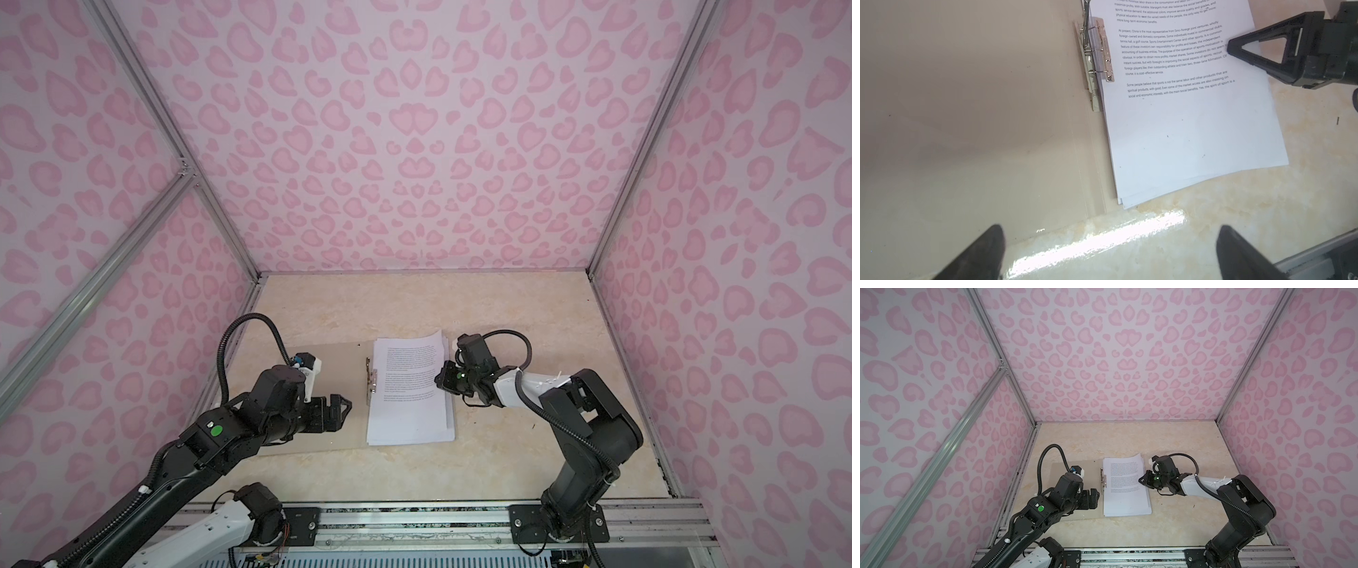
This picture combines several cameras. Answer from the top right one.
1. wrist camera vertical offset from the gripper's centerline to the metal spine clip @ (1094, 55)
0.019 m up
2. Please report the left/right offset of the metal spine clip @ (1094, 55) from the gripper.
0.015 m left
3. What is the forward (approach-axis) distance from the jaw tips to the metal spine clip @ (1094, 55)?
0.197 m
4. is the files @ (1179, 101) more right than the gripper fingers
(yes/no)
Yes
